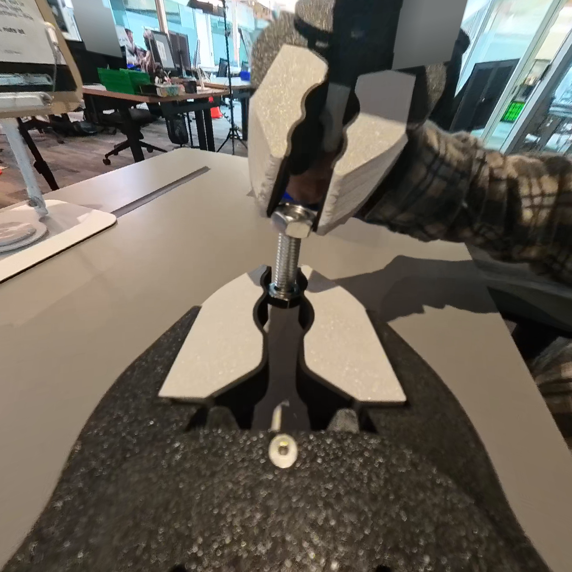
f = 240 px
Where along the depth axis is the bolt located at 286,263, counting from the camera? 10.7 cm
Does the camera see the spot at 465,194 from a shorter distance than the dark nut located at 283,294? No
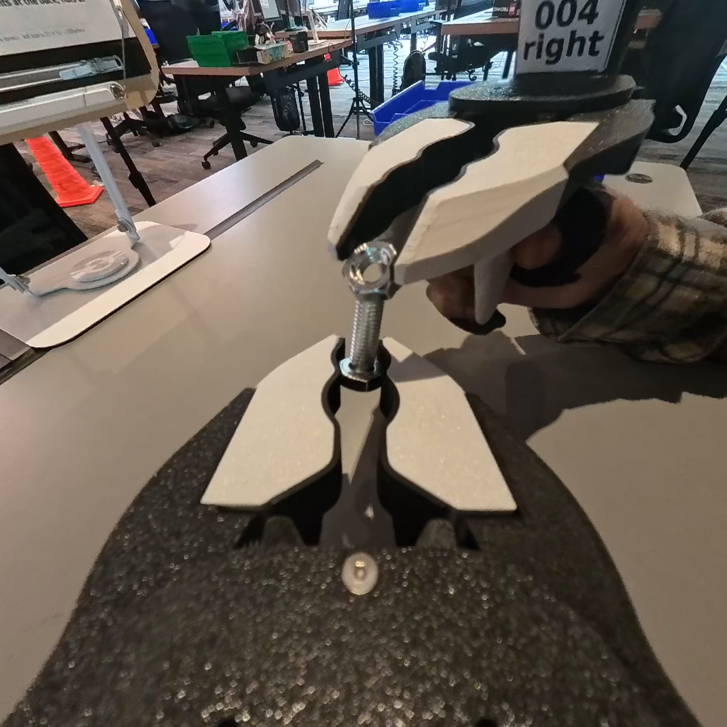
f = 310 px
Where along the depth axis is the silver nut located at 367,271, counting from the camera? 9.1 cm
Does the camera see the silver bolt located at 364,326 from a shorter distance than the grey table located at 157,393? Yes
